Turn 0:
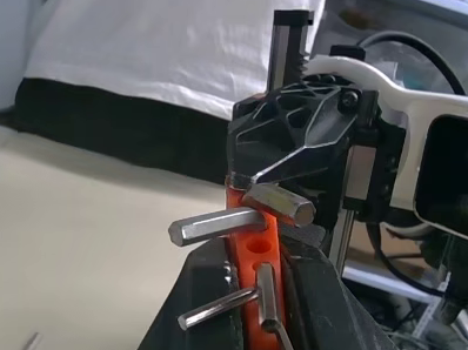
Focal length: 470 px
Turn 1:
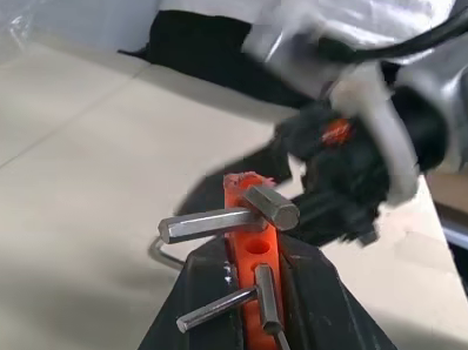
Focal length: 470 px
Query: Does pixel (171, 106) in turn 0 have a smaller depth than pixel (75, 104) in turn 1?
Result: no
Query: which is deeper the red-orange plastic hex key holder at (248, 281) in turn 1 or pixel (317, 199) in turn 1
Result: pixel (317, 199) in turn 1
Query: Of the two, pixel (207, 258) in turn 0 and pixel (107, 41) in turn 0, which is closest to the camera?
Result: pixel (207, 258) in turn 0
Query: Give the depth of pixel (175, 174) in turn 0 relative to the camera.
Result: 68.5cm
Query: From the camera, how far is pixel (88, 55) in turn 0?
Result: 61.7cm
